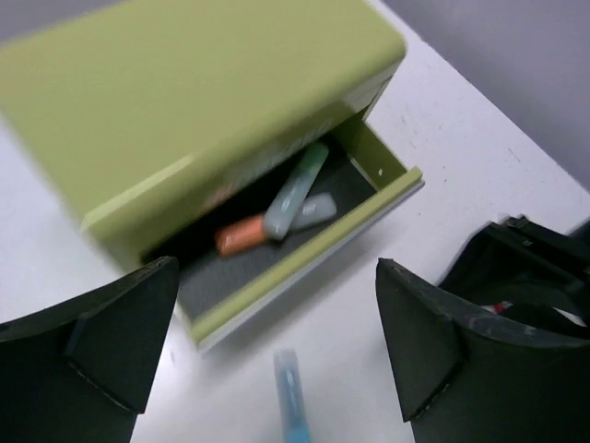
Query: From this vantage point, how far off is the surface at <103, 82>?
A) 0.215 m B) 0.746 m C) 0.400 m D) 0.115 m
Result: A
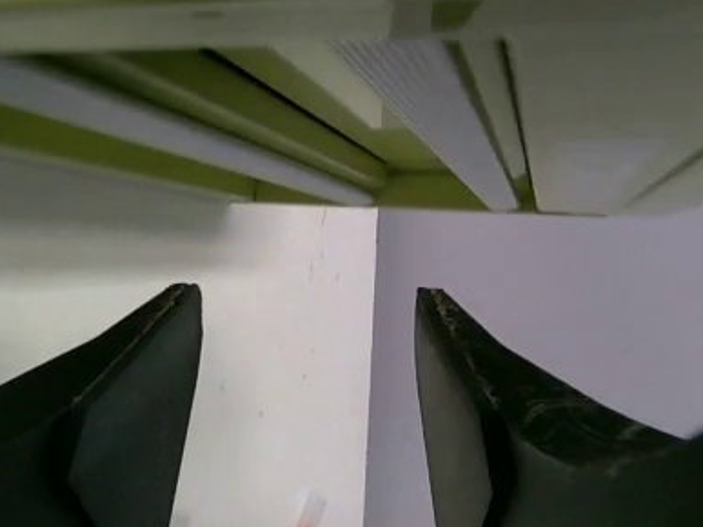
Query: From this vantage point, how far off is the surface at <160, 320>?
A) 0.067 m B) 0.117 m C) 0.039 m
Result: B
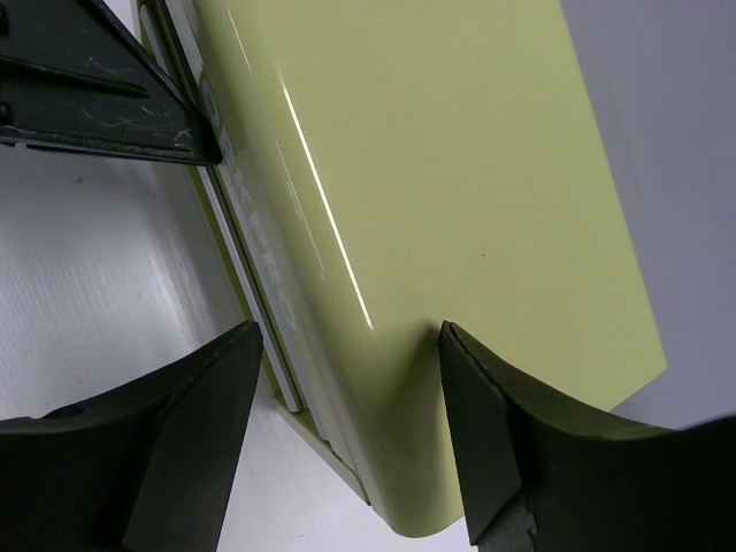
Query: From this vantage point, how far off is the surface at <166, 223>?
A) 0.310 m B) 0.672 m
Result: A
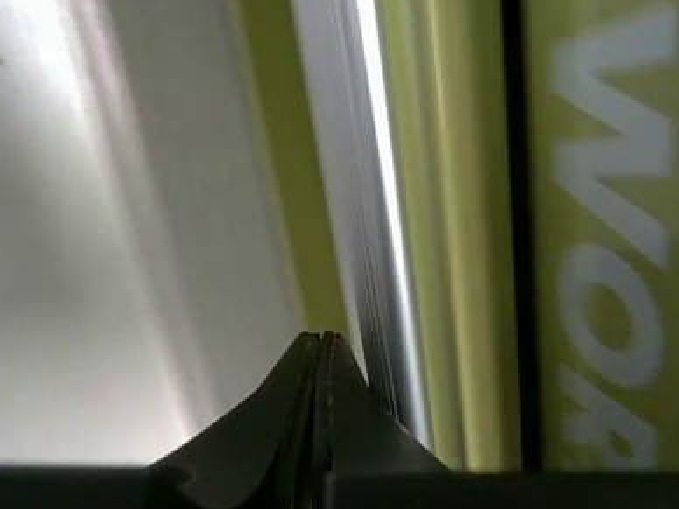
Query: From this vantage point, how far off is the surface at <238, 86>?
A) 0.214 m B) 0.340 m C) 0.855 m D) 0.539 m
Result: A
